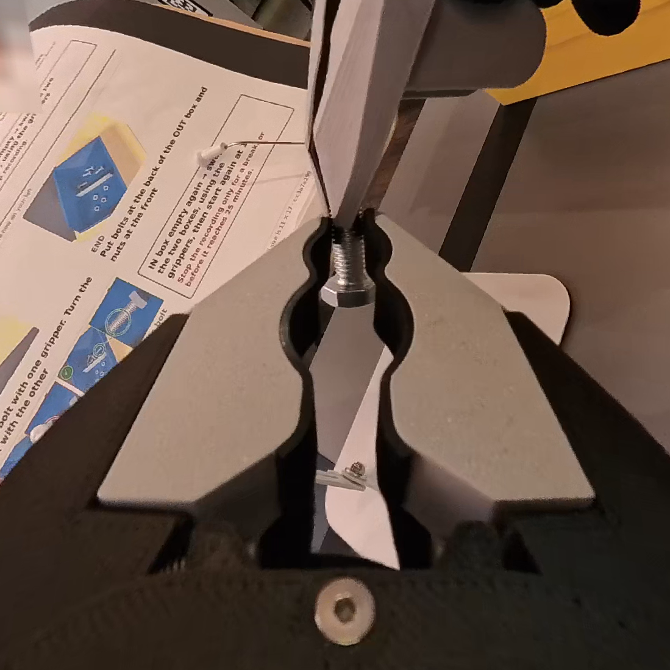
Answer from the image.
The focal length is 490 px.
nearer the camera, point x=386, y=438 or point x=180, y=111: point x=386, y=438
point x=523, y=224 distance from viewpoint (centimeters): 37.1
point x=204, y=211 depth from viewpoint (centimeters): 27.7
